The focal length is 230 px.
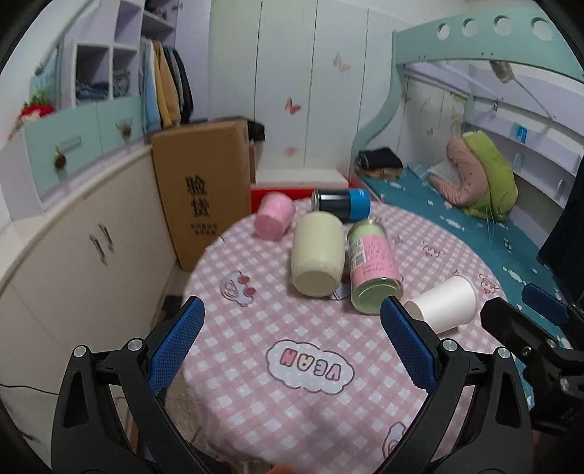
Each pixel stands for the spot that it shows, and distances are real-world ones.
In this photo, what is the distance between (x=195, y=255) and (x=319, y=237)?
1104mm

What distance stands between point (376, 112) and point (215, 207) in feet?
4.579

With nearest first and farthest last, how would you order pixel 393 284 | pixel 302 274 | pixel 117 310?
pixel 393 284 → pixel 302 274 → pixel 117 310

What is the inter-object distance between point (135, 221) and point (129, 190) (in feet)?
0.452

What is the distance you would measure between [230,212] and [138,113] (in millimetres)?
738

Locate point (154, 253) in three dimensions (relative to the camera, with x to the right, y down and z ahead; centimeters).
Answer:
(-69.4, 9.1, 97.2)

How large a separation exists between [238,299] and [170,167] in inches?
35.37

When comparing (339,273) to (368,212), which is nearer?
(339,273)

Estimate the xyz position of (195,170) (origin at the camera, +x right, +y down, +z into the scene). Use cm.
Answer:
(-44.7, -30.0, 93.7)

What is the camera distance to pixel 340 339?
242 mm

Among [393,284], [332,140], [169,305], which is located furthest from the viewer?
[332,140]

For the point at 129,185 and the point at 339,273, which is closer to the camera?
the point at 339,273

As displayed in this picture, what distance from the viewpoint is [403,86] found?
1.342 meters

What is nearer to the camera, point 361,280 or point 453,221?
point 361,280

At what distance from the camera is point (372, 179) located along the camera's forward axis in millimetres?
1479

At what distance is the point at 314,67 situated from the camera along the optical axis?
1.275 meters

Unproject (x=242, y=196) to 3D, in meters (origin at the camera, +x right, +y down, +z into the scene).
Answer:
(-0.246, -0.191, 1.078)

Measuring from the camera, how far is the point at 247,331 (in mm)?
247

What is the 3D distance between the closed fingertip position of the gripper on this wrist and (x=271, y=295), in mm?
177

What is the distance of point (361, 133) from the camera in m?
1.571

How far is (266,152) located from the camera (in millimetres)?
1617

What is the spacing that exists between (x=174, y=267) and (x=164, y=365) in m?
1.327

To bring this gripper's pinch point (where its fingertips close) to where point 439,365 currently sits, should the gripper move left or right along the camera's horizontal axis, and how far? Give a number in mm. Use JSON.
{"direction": "right", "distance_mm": 53}

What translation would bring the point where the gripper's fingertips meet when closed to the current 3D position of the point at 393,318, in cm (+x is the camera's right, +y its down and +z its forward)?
(4.8, 0.6, -3.6)

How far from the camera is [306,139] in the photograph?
5.220 feet

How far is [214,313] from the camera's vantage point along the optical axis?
266 millimetres

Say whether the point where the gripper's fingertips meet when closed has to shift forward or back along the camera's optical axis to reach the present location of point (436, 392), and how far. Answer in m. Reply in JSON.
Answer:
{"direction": "back", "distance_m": 0.087}
